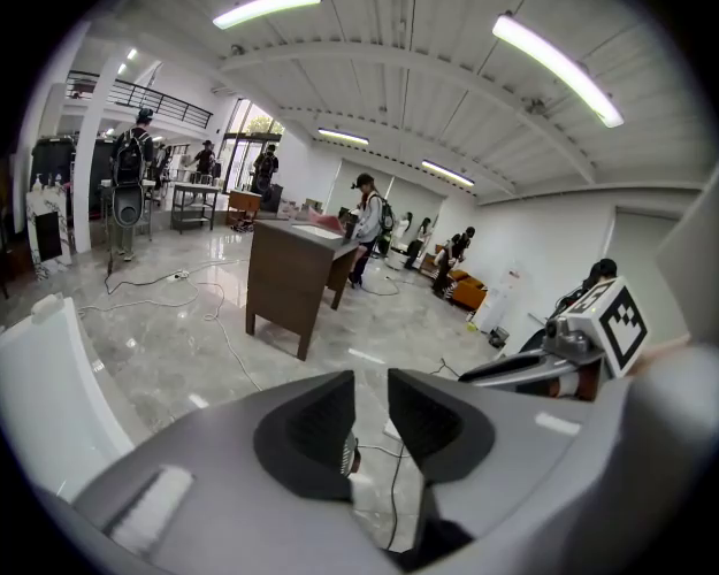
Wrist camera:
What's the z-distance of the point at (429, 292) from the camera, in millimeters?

Approximately 3554 mm.

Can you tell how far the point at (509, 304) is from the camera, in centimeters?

Approximately 236 cm.

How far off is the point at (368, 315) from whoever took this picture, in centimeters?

Approximately 184 cm.

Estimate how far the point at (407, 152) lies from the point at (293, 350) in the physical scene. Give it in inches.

Approximately 180 in.

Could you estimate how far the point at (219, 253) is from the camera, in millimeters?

Approximately 1865 mm.

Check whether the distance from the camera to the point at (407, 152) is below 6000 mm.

Yes.

